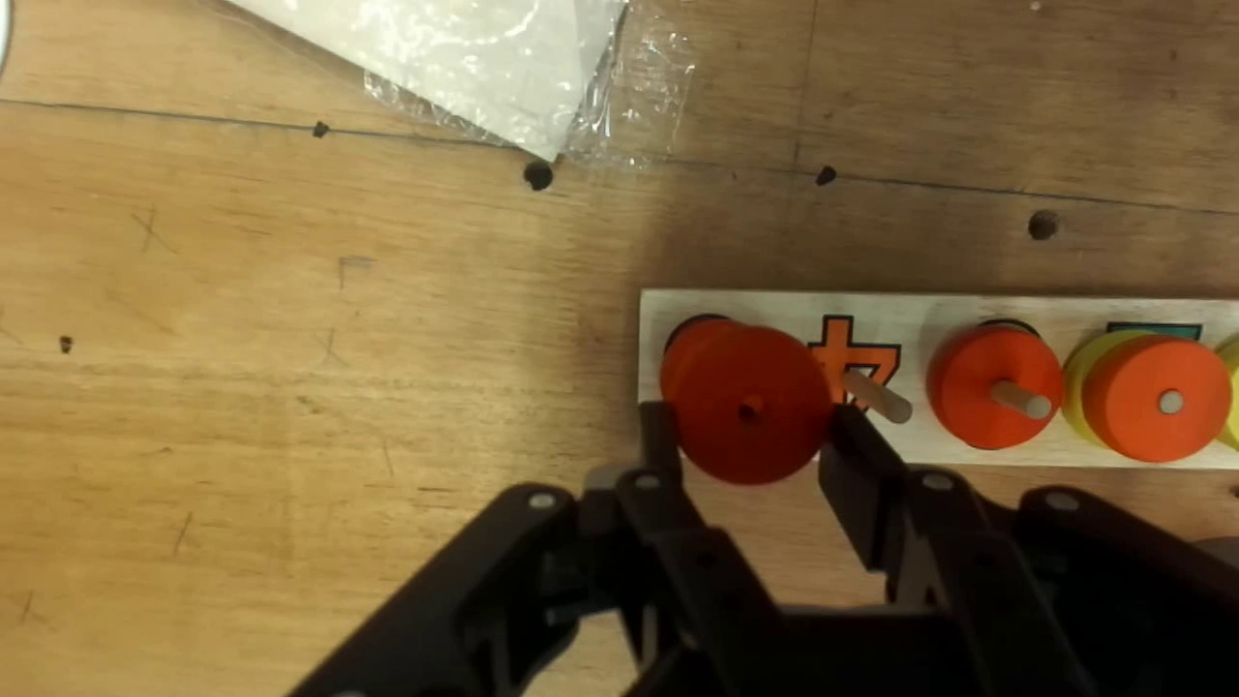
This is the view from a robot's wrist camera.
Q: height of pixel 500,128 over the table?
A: Roughly 0.7 inches.
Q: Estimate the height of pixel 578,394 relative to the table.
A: Roughly 0.0 inches.
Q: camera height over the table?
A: Roughly 9.0 inches.
